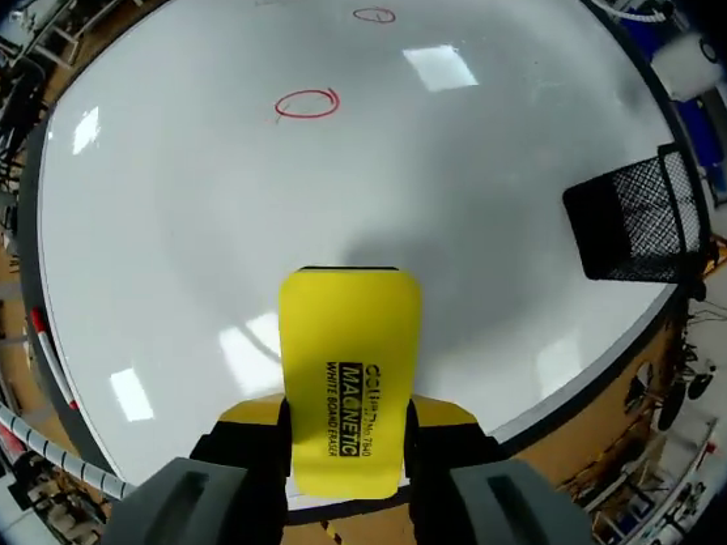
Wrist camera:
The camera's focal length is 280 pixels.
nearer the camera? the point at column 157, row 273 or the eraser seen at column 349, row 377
the eraser seen at column 349, row 377
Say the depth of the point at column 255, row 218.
15.8 centimeters
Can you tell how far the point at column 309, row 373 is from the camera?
8.9 centimeters
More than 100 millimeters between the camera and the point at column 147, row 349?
yes
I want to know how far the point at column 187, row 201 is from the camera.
15.7 centimeters
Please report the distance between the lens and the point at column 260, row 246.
15.8 centimeters
